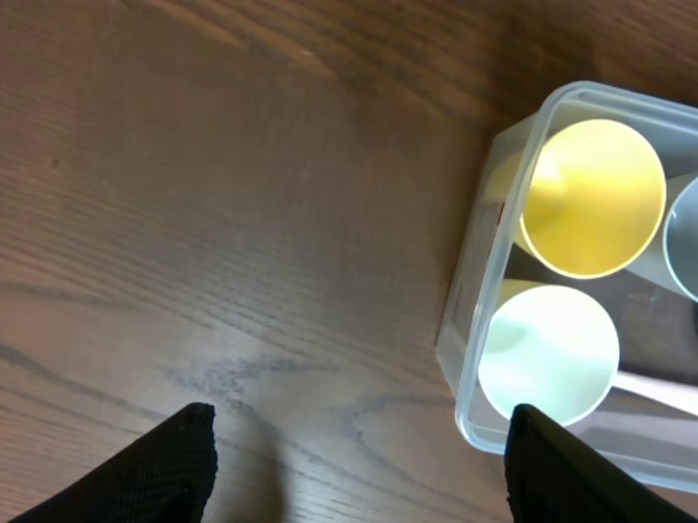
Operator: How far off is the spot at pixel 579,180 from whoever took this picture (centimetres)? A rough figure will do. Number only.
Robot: 28
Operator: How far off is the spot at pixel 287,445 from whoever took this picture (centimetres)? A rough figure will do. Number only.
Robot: 33
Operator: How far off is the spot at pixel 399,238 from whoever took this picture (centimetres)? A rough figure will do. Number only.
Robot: 32
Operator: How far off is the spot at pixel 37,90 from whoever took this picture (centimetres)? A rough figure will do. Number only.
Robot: 29
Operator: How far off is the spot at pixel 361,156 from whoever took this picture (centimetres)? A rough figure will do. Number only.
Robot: 31
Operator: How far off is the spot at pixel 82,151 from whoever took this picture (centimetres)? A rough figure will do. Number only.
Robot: 30
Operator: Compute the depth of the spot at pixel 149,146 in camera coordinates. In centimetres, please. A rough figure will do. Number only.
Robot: 30
